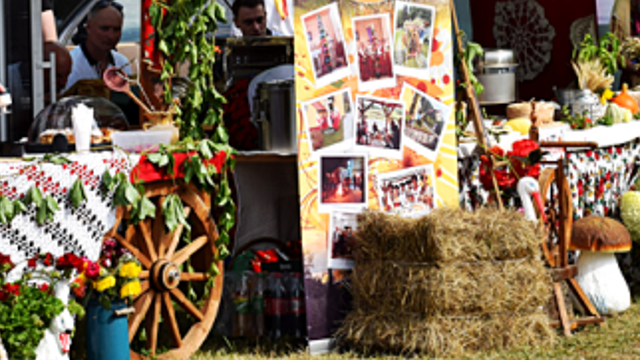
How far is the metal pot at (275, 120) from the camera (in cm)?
709.0
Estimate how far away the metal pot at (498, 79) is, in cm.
860.2
